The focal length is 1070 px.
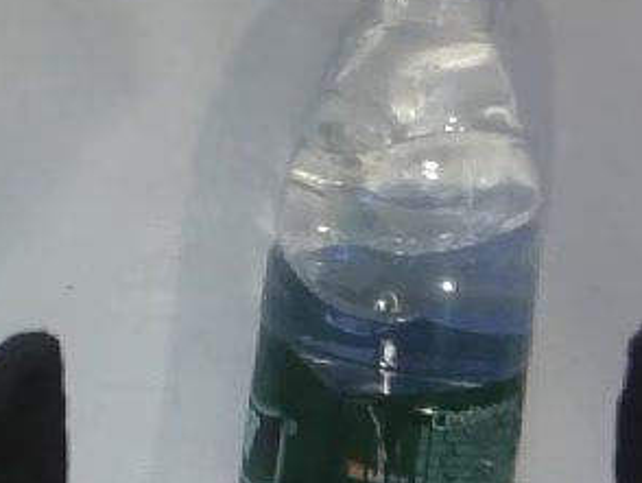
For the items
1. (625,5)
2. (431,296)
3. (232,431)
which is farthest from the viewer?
(232,431)

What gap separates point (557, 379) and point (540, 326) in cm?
1.4

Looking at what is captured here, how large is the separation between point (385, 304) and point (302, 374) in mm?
23

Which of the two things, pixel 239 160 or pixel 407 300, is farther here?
pixel 239 160

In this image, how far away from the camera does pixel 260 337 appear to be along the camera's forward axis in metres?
0.24

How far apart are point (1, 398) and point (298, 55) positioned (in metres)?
0.17

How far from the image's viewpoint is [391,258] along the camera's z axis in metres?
0.21

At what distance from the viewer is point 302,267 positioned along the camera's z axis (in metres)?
0.23

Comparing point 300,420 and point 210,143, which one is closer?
point 300,420

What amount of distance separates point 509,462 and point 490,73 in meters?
0.08

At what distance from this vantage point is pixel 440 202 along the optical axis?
214 mm

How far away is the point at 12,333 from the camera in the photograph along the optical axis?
275mm

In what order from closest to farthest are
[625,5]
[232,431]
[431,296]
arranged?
1. [431,296]
2. [625,5]
3. [232,431]

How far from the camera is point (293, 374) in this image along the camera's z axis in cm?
22.4

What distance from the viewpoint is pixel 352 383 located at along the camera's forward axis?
0.712 feet

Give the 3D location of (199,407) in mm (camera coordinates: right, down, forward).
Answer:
(-31, 42, 278)

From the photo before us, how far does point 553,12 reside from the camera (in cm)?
25.7

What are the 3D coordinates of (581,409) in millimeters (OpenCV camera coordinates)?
(65, 42, 276)

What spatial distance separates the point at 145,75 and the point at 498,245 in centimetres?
10.0

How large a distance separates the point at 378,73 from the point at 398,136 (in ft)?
0.05

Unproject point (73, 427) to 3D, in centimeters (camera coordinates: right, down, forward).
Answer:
(-6.3, 4.7, 28.0)

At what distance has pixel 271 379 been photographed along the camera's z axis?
0.756 ft
